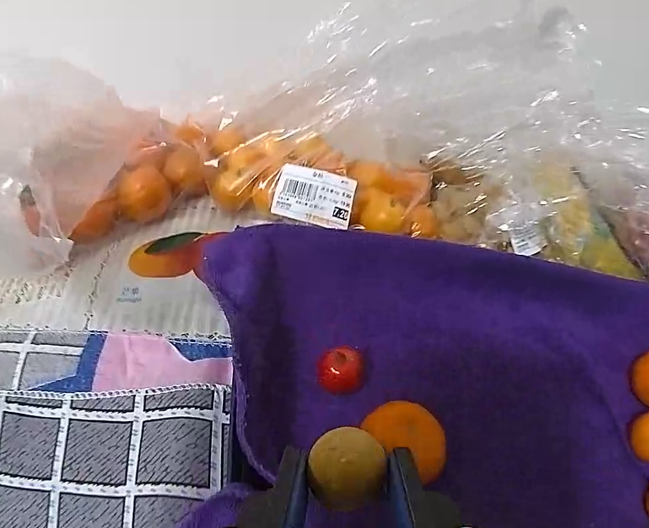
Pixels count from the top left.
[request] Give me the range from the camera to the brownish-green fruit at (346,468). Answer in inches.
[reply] 4.0 inches.
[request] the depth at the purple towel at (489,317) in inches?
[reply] 10.0 inches.
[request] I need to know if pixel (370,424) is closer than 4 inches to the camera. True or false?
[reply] False.
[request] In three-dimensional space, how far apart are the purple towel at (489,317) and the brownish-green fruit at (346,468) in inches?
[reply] 7.3 inches.
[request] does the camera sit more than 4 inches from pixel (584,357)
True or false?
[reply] True.
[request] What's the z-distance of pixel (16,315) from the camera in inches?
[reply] 8.4 inches.
